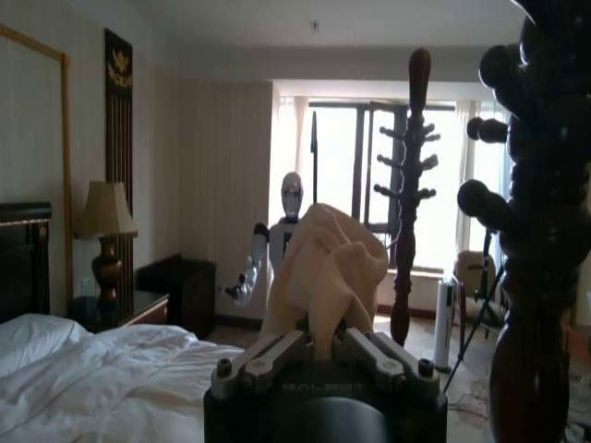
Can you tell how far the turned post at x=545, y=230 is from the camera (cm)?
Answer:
I'd estimate 34.8 centimetres.
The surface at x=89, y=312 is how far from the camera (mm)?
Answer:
It's roughly 2145 millimetres from the lens.
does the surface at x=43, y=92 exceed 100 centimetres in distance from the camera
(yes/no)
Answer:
yes
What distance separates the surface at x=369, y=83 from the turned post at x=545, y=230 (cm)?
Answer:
Close to 329.7 centimetres.
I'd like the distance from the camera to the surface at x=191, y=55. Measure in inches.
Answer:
I'd say 139.3 inches.
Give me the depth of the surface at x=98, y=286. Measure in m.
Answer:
Somewhere near 2.542 metres.
